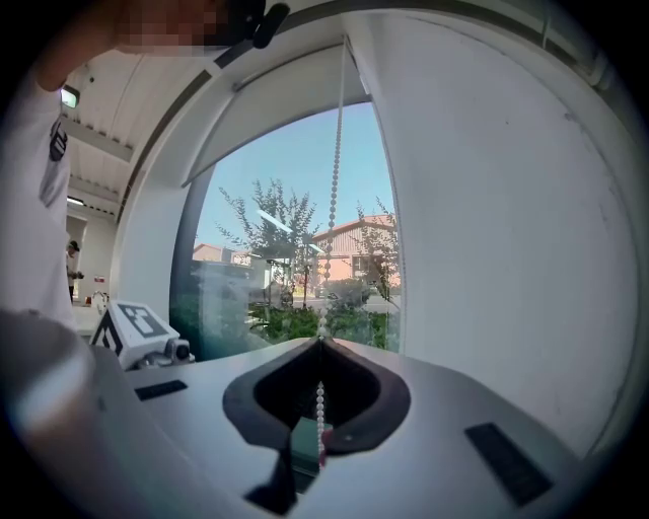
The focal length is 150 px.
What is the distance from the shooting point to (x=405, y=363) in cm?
6.5

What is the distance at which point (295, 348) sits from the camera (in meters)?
0.085

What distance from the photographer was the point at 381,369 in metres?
0.062

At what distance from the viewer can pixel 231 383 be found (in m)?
0.047

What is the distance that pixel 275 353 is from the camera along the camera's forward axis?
0.255 ft

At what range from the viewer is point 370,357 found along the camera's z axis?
73mm

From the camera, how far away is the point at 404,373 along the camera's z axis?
0.189 feet

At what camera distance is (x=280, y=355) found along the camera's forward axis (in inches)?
2.97

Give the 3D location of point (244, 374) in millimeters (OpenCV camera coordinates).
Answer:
(-36, 51, 55)

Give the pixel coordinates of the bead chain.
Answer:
(332, 204)
